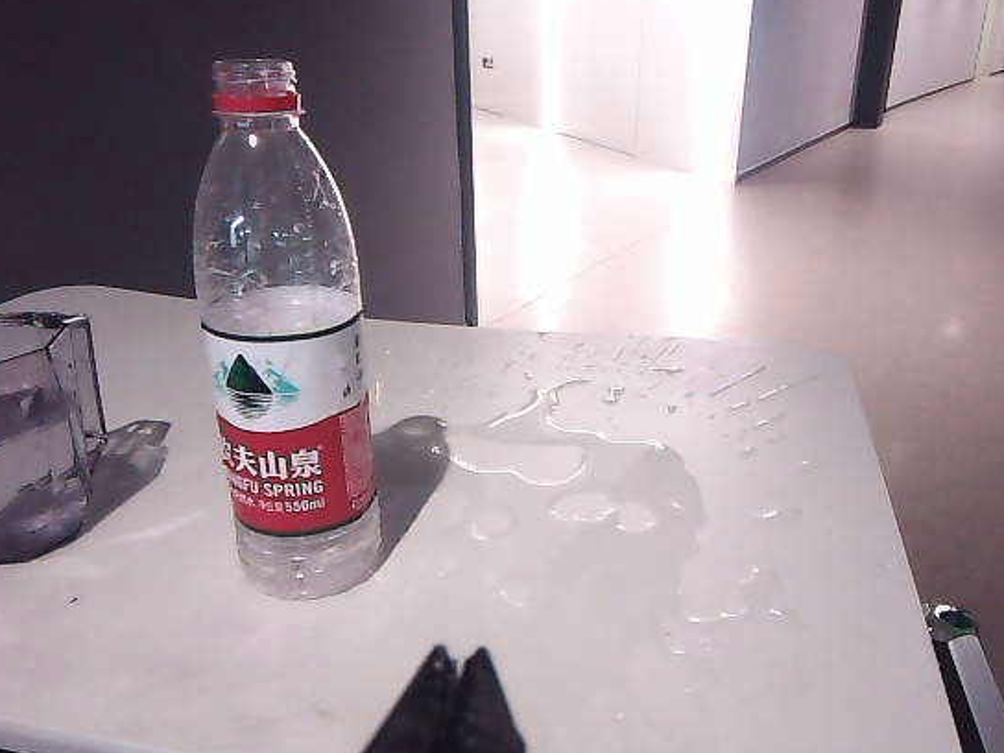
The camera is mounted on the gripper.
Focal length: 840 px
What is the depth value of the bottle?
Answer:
31.8 centimetres
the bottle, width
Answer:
6.0 centimetres
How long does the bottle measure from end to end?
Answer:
22.8 centimetres
